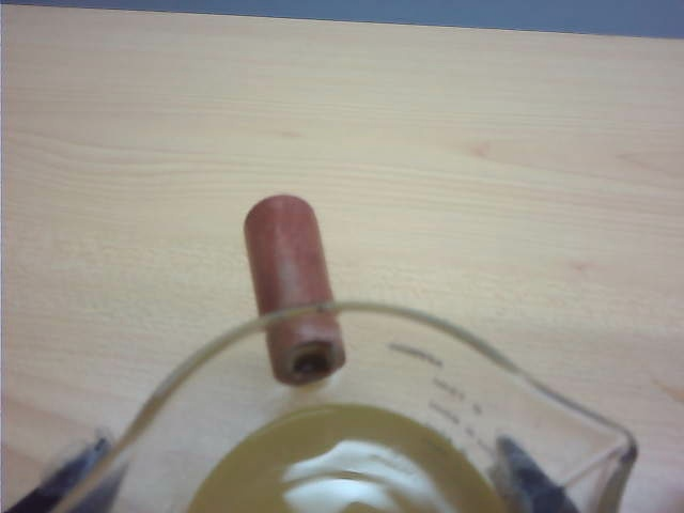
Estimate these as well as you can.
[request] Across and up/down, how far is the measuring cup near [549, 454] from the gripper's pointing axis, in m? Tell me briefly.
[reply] It's 0.057 metres to the right and 0.021 metres down.
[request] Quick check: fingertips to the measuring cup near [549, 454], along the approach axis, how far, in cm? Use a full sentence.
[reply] Projected onto the approach axis, the distance from the fingertips to the measuring cup near [549, 454] comes to 1.4 centimetres.
